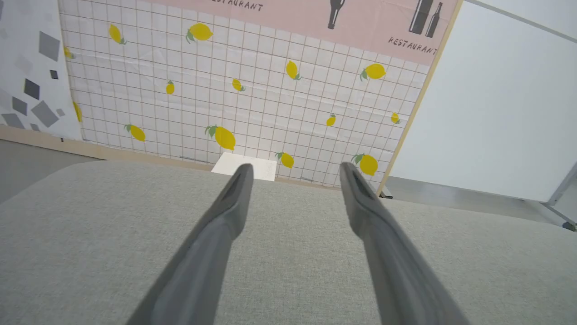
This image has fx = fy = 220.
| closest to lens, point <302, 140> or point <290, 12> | point <290, 12> |
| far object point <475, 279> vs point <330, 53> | point <330, 53> |
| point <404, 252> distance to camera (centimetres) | 6.3 |
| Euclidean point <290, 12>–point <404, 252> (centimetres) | 77.9 |
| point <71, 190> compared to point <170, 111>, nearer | point <71, 190> |
